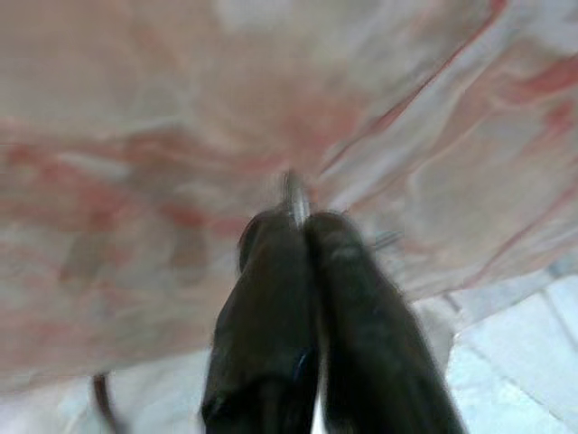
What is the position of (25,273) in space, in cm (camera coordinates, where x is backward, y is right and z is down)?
(-21.9, -15.5, 3.8)

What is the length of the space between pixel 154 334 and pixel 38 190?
26.2 centimetres

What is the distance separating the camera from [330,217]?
83mm

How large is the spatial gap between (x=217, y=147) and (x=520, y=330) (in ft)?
2.822

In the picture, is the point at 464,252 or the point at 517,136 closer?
the point at 517,136

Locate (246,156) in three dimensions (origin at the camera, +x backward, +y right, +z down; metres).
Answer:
(-0.177, -0.018, -0.026)

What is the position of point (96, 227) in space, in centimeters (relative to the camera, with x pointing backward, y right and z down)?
(-19.5, -10.1, 0.9)

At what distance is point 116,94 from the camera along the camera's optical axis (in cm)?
13.2

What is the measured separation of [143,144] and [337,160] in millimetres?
98

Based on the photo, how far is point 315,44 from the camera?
5.23 inches

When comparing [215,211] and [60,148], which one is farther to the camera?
[215,211]

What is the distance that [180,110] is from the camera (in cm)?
14.5

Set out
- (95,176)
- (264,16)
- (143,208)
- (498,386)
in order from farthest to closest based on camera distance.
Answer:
1. (498,386)
2. (143,208)
3. (95,176)
4. (264,16)

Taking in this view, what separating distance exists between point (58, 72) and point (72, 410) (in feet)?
2.379

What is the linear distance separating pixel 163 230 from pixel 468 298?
784 millimetres

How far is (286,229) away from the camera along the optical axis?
0.075 m

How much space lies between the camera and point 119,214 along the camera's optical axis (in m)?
0.191

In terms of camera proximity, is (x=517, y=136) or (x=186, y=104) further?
(x=517, y=136)

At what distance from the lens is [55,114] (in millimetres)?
133

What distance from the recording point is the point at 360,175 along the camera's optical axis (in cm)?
21.3

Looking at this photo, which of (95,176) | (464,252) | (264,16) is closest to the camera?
(264,16)

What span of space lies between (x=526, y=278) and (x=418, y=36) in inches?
34.87

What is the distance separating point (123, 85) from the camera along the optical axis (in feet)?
0.424
